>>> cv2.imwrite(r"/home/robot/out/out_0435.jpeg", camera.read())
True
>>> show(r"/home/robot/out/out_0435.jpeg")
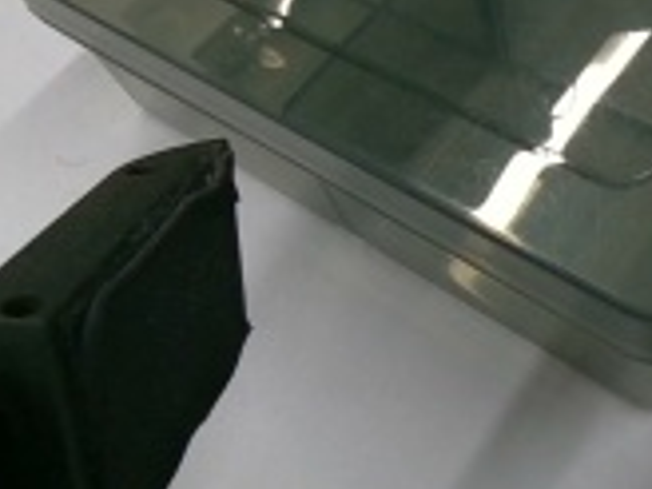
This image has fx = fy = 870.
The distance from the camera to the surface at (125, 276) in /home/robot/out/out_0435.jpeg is 3in.
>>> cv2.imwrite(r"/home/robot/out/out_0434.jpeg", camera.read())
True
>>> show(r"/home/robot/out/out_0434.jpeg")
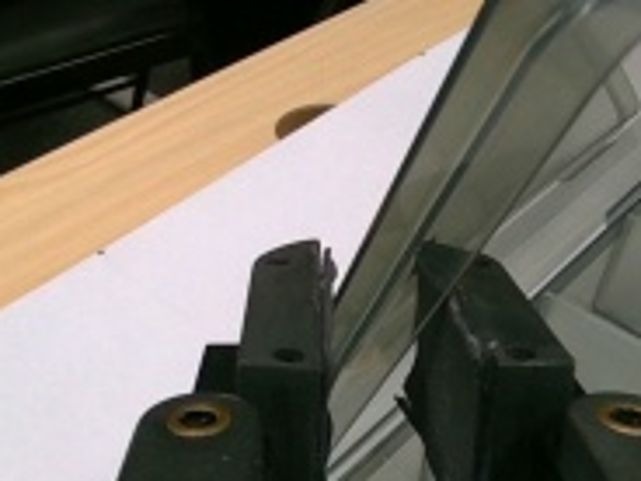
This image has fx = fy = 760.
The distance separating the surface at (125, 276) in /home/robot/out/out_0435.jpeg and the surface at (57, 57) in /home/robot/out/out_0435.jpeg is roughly 6in.
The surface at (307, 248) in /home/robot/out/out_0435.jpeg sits 7in from the camera.
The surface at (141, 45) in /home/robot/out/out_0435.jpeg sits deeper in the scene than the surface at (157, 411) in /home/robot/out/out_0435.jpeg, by 2in.
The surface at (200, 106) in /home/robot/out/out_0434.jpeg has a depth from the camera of 16in.
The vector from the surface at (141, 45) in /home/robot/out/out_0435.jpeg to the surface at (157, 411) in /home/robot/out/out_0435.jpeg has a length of 3in.
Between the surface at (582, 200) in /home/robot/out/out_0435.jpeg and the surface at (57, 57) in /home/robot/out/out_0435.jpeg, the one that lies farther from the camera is the surface at (57, 57) in /home/robot/out/out_0435.jpeg.
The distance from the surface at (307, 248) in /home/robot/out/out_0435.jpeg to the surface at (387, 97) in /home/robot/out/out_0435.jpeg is 2in.
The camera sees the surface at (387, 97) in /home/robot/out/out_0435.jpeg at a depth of 5in.
